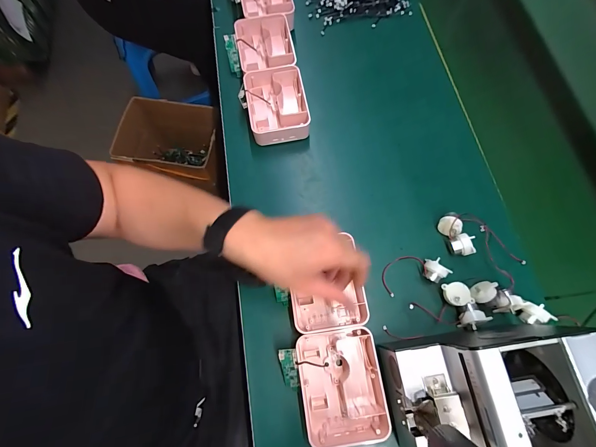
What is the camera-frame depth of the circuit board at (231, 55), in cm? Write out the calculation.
Edges: (230, 34), (238, 77)
Physical size parallel to the image plane ≈ 8.4 cm
Size in the image = √((238 - 230)² + (77 - 34)²) = 44 px
Focal length ≈ 290 px
Distance from the camera = focal length · physical size / size in the image = 290 · 8.4 / 44 = 55.4 cm
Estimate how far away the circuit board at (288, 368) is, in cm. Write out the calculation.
Edges: (287, 348), (292, 388)
Physical size parallel to the image plane ≈ 5.2 cm
Size in the image = √((292 - 287)² + (388 - 348)²) = 40 px
Distance from the camera = focal length · physical size / size in the image = 290 · 5.2 / 40 = 37.7 cm
